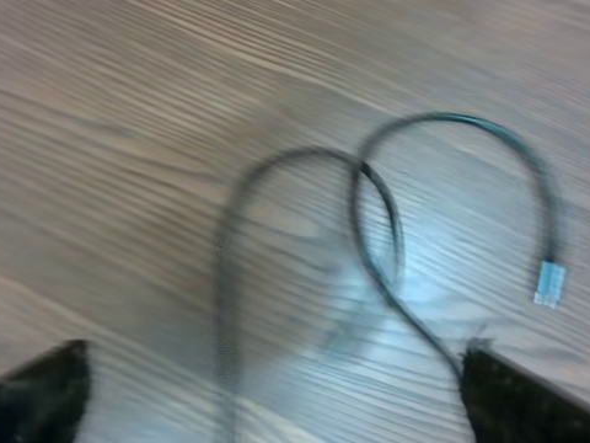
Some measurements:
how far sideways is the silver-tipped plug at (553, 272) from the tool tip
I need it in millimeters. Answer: right by 183
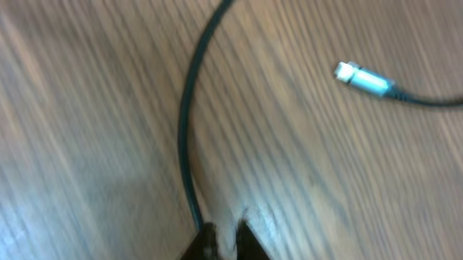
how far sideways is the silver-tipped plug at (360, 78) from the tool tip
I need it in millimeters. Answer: right by 76
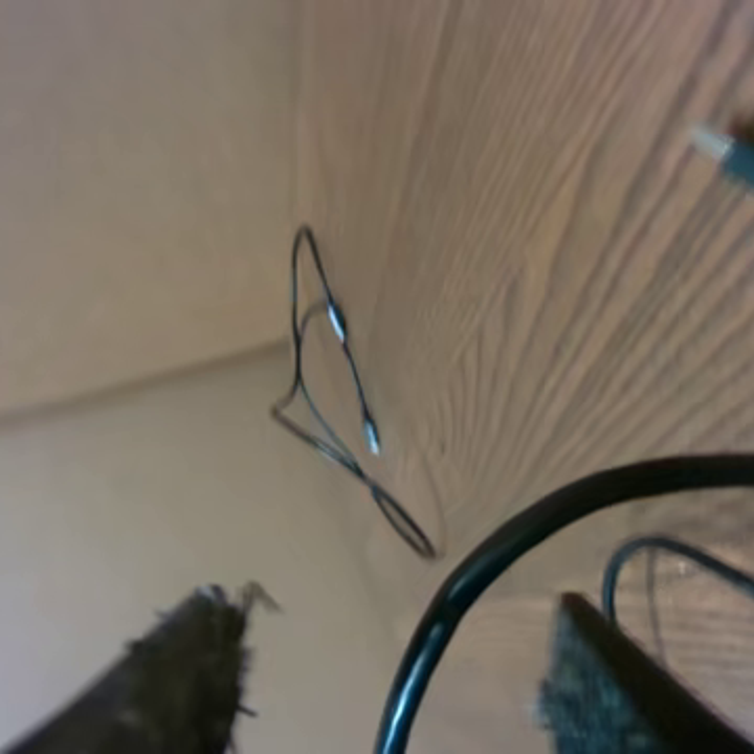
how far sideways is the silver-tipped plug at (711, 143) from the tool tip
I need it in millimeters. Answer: right by 72
